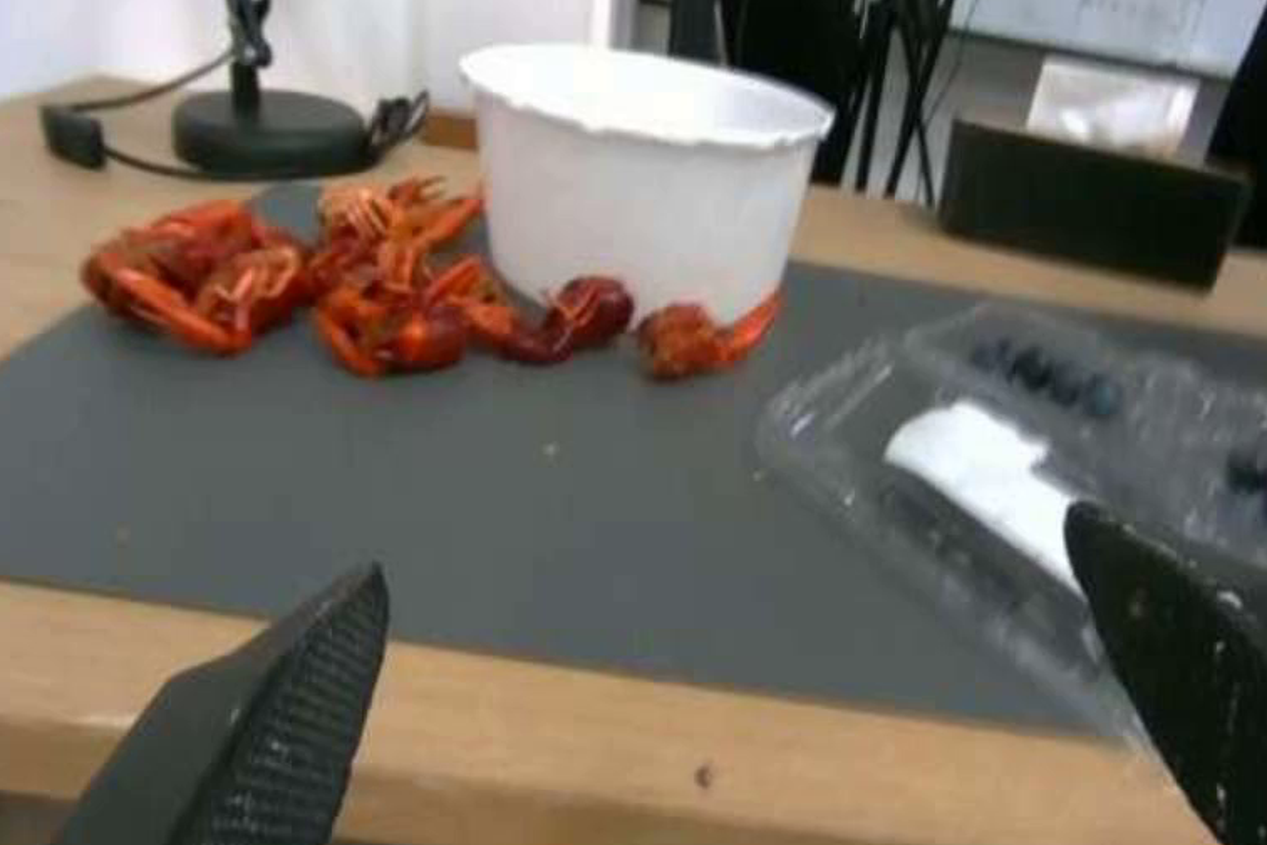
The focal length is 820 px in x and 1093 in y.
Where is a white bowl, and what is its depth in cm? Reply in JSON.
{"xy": [646, 171], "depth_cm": 40.7}
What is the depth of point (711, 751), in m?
0.237
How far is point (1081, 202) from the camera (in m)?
0.669
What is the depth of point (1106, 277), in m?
0.680
